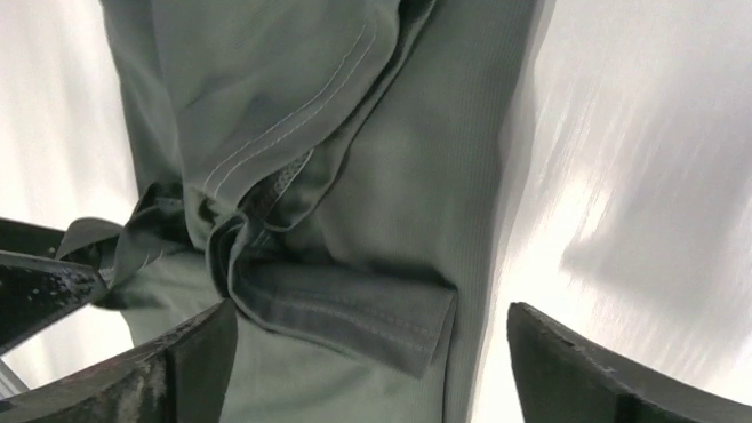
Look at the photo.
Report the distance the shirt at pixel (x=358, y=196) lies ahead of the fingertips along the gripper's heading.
6 centimetres
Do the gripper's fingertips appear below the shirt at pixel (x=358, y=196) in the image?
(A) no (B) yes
(B) yes
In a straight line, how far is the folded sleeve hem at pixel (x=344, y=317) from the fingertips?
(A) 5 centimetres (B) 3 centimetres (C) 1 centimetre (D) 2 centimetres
(A) 5 centimetres
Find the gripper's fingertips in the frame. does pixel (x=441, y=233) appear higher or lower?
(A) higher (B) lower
(A) higher
